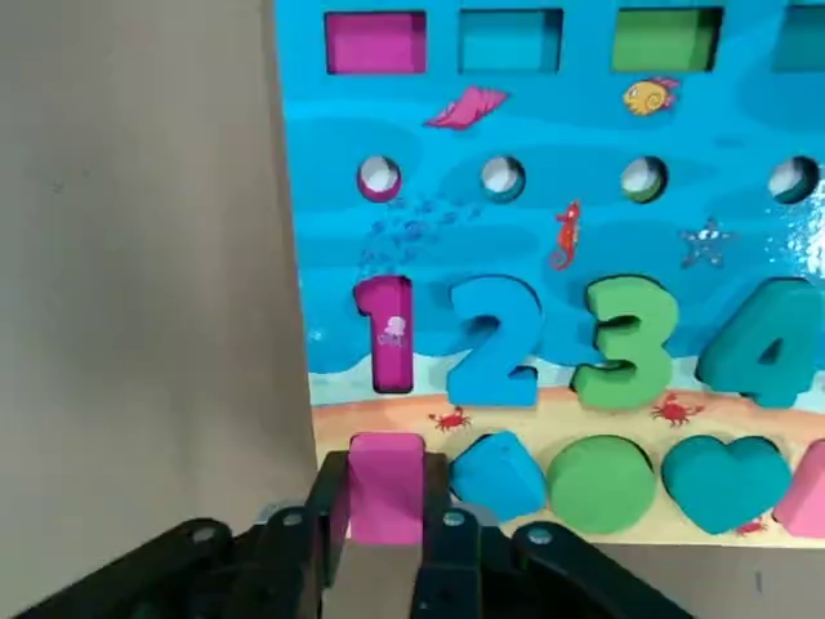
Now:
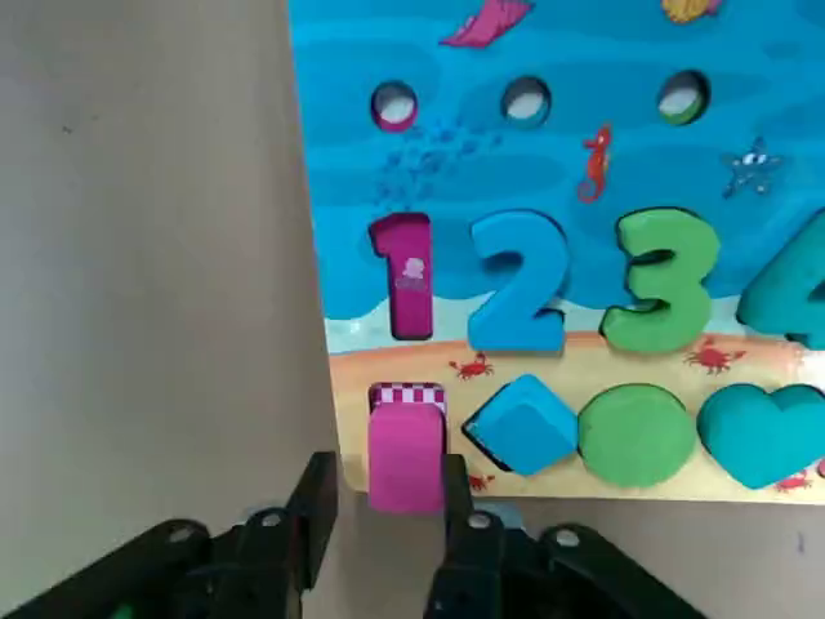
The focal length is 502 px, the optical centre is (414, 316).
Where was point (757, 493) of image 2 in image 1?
[717, 537]
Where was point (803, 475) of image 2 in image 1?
[759, 520]
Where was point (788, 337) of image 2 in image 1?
[742, 394]
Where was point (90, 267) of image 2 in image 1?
[77, 318]
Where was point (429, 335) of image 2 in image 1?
[410, 389]
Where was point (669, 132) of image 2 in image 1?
[632, 208]
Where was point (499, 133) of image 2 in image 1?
[477, 205]
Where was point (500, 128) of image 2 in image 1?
[478, 201]
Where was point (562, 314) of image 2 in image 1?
[536, 370]
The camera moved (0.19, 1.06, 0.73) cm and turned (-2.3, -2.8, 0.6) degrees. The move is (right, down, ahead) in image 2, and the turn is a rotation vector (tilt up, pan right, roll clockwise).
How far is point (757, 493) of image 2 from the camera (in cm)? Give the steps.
In image 1: (717, 537)
Lens distortion: small
Corrected for the turn = (717, 537) rotated by (2.3, 2.8, -0.6) degrees = (748, 516)
Disparity in y = 516 - 493 = 23 px
Pixels from centre = 516 - 316 = 200 px
Depth = (focal length × move down - pixels from centre × move ahead) / disparity = (502 × 1.06 - 200 × 0.73) / 23 = (532.12 - 146) / 23 = 386.12 / 23 = 16.8 cm
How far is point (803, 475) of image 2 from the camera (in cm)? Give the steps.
In image 1: (759, 520)
Lens distortion: small
Corrected for the turn = (759, 520) rotated by (2.3, 2.8, -0.6) degrees = (793, 500)
Disparity in y = 500 - 475 = 25 px
Pixels from centre = 500 - 316 = 184 px
Depth = (focal length × move down - pixels from centre × move ahead) / disparity = (502 × 1.06 - 184 × 0.73) / 25 = (532.12 - 134.32) / 25 = 397.8 / 25 = 15.9 cm
